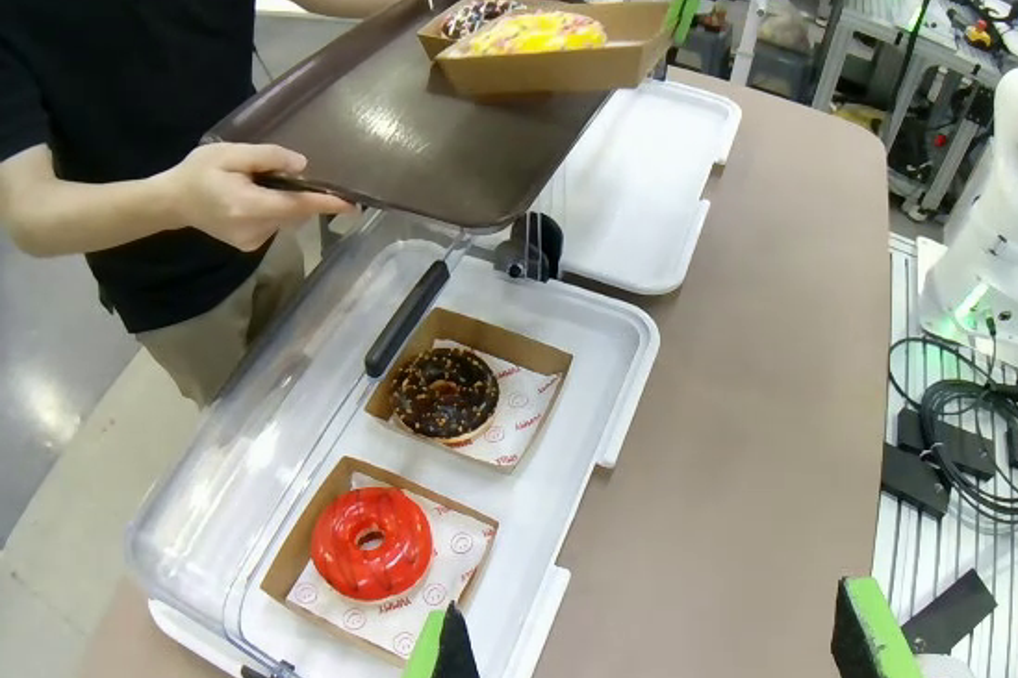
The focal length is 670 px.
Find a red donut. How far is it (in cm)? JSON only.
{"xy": [373, 539], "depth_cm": 48.8}
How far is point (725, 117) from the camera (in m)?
0.90
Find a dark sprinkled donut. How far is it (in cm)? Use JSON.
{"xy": [447, 391], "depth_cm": 57.0}
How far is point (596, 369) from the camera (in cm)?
62.4
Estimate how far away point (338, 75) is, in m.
0.55
